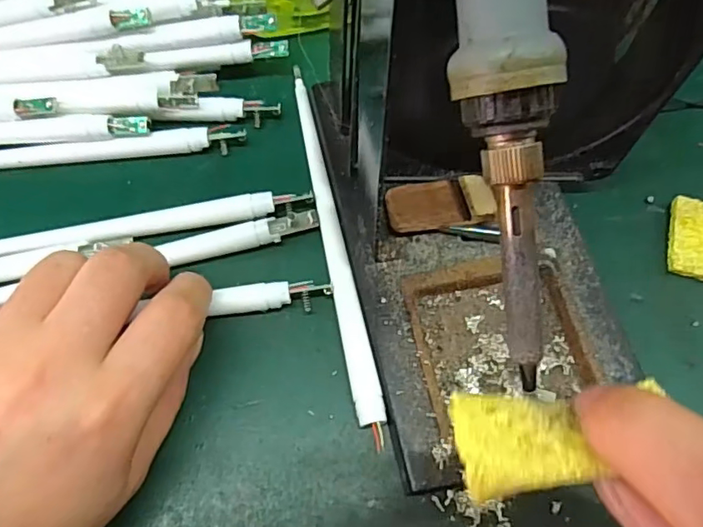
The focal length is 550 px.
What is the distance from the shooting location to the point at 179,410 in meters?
0.217

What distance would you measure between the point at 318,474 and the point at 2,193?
0.197 metres

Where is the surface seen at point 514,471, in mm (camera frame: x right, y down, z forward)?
(34, 44, 118)

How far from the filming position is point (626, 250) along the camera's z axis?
258mm

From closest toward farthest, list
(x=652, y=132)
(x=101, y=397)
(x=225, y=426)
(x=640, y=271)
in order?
(x=101, y=397)
(x=225, y=426)
(x=640, y=271)
(x=652, y=132)

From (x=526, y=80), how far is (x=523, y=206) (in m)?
0.027

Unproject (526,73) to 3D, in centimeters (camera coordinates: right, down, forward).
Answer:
(3.4, -3.7, 10.8)

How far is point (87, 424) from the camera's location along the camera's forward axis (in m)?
0.162

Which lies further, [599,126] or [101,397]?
[599,126]

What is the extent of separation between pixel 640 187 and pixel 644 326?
74 millimetres

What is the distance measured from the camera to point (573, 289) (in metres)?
0.234

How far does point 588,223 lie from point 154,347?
20.0 cm

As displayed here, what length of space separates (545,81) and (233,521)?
0.181m

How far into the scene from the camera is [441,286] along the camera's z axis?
0.771 feet

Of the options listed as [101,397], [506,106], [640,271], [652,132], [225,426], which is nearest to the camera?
[506,106]

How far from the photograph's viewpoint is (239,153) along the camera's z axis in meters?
0.277

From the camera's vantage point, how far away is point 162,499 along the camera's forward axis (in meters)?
0.206

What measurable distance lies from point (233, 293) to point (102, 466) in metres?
0.085

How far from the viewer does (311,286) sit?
0.236 metres

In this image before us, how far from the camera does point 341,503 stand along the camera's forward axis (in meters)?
0.207

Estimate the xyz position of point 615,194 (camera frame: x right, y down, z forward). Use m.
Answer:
(0.128, -0.033, 0.270)

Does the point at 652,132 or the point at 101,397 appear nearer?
the point at 101,397
